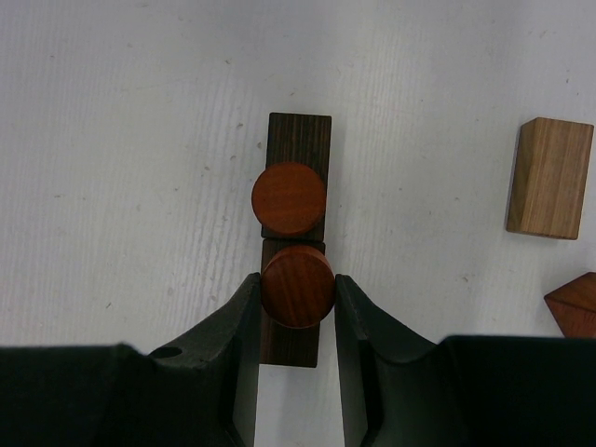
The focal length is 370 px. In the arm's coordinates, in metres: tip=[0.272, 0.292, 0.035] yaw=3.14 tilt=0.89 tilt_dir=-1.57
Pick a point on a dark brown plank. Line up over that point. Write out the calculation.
Dark brown plank: at (286, 346)
Going straight down, the gripper lands at: (302, 273)
Error right in the picture ~ -0.008 m
Error up in the picture ~ -0.036 m
Picture right, in the arm's axes = (cos(yaw), sin(yaw)) = (cos(3.14), sin(3.14)) = (-1.000, 0.002)
Picture up, in the arm's axes = (-sin(yaw), cos(yaw)) = (-0.002, -1.000)
Move = error right * picture right + error up * picture up = -0.008 * (-1.000, 0.002) + (-0.036) * (-0.002, -1.000) = (0.008, 0.036) m
Goal = tip + move = (0.272, 0.292) + (0.008, 0.036) = (0.280, 0.328) m
Distance to move = sqrt(0.008**2 + 0.036**2) = 0.037 m
Lined up already (within 0.02 m)? 0.037 >= 0.02, so no
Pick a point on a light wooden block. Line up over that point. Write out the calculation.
Light wooden block: at (553, 148)
Going straight down, the gripper lands at: (302, 273)
Error right in the picture ~ 0.125 m
Error up in the picture ~ 0.058 m
Picture right, in the arm's axes = (cos(yaw), sin(yaw)) = (cos(3.14), sin(3.14)) = (-1.000, 0.002)
Picture up, in the arm's axes = (-sin(yaw), cos(yaw)) = (-0.002, -1.000)
Move = error right * picture right + error up * picture up = 0.125 * (-1.000, 0.002) + 0.058 * (-0.002, -1.000) = (-0.125, -0.058) m
Goal = tip + move = (0.272, 0.292) + (-0.125, -0.058) = (0.147, 0.234) m
Distance to move = sqrt((-0.125)**2 + (-0.058)**2) = 0.138 m
Lined up already (within 0.02 m)? 0.138 >= 0.02, so no
